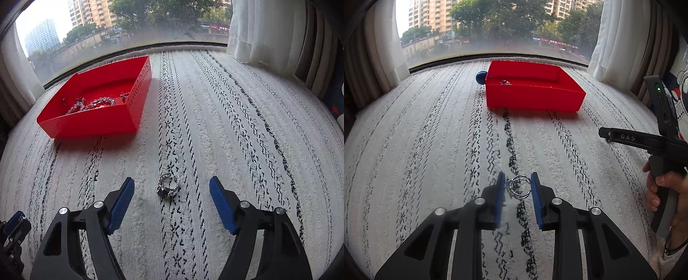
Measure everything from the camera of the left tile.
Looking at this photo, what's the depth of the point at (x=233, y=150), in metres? About 0.153 m from the camera.
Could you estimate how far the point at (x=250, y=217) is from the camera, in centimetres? Roughly 5.8 cm from the viewpoint.
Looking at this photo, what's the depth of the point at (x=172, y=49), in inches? It's about 15.6 in away.
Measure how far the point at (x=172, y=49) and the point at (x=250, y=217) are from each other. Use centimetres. Estimated: 51.7 cm.
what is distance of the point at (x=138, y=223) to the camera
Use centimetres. The depth is 11.2 cm.
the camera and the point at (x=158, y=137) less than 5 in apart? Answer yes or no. no
